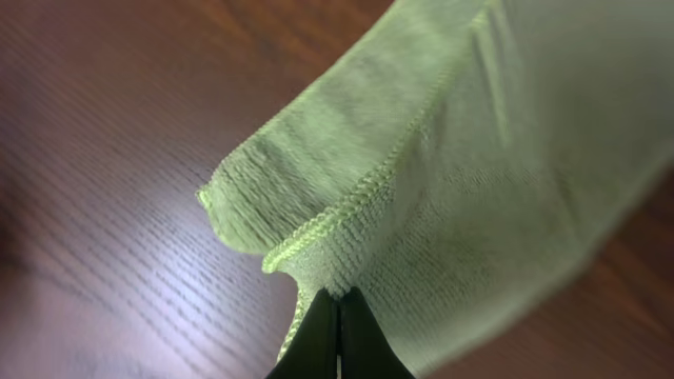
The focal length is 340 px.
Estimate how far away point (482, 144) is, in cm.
19.1
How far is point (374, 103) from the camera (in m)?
0.193
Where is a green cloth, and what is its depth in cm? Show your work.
Location: (432, 187)
Opposite edges: (357, 44), (570, 276)
Apparent span = √((570 - 357)² + (276 - 44)²) = 315 px
Real span ≈ 17.8 cm
Distance = focal length · real span / apparent span = 340 · 17.8 / 315 = 19.2 cm
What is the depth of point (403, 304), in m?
0.178
